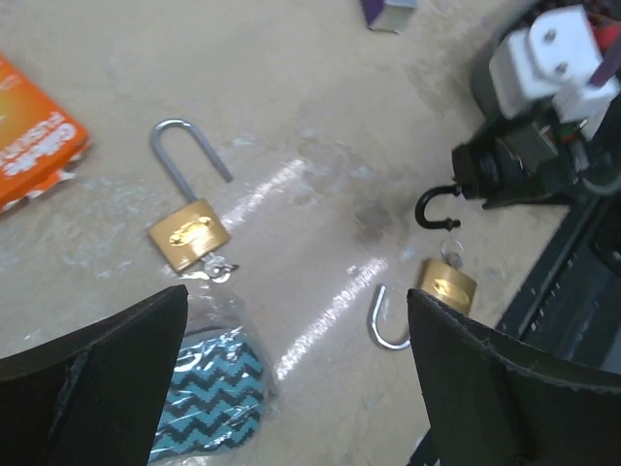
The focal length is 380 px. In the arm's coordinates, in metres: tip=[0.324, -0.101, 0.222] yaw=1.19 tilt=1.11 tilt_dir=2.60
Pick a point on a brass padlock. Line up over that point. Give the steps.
Brass padlock: at (192, 232)
Where the gripper would land: (235, 316)
Offset right in the image ≈ -0.042 m
Offset up in the image ≈ 0.072 m
Image right, in the arm's axes = (cos(yaw), sin(yaw)) = (cos(1.19), sin(1.19)) = (0.372, 0.928)
Image up, in the arm's axes = (-sin(yaw), cos(yaw)) = (-0.928, 0.372)
Move = offset right × image right + offset up × image up = -0.042 × (0.372, 0.928) + 0.072 × (-0.928, 0.372) = (-0.082, -0.012) m
New position = tip + move = (0.324, -0.101) + (-0.082, -0.012) = (0.242, -0.113) m
Length of the move = √((-0.082)² + (-0.012)²) = 0.083 m
Lined up before the move (within 0.02 m)? 0.083 ≥ 0.02, so no
